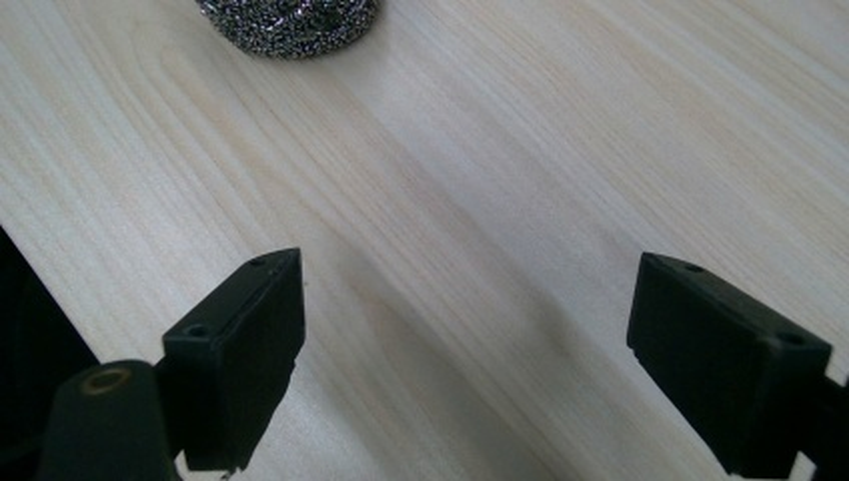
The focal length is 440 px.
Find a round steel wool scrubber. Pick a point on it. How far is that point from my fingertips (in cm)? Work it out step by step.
Where the fingertips would meet: pixel (458, 265), depth ≈ 11.2 cm
Round steel wool scrubber: pixel (279, 29), depth ≈ 12.7 cm
Ahead = object depth − fingertip depth = 12.7 − 11.2 = 1.5 cm
Right of the fingertips ≈ -5.1 cm
Down from the fingertips ≈ -6.9 cm
Straight-line distance = √(ahead² + right² + down²) = √(1.5² + (-5.1)² + (-6.9)²) = 8.7 cm
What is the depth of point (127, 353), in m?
0.124
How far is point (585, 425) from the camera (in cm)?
11.9
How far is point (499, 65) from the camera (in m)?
0.142
